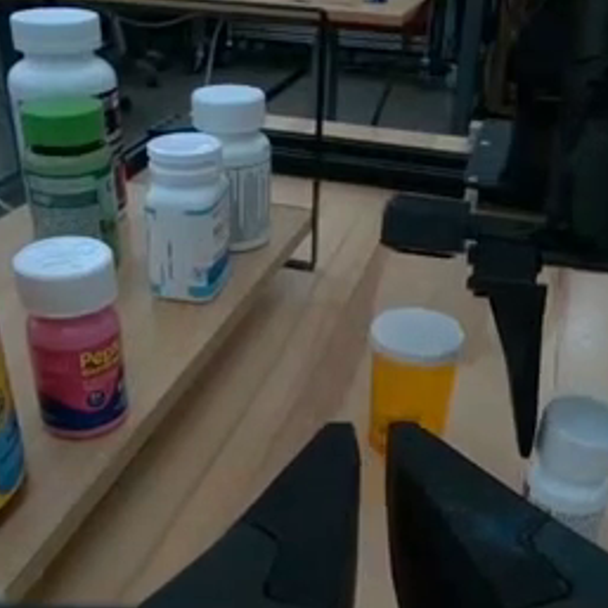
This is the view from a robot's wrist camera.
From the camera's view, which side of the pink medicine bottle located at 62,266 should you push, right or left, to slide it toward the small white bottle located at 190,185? Left.
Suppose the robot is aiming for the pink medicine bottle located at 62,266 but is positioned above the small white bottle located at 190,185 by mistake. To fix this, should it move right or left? Left.
